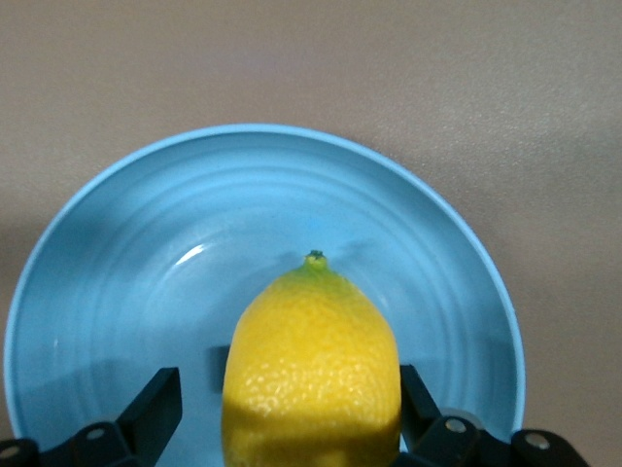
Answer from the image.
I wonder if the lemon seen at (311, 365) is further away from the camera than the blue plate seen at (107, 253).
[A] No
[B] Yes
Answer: A
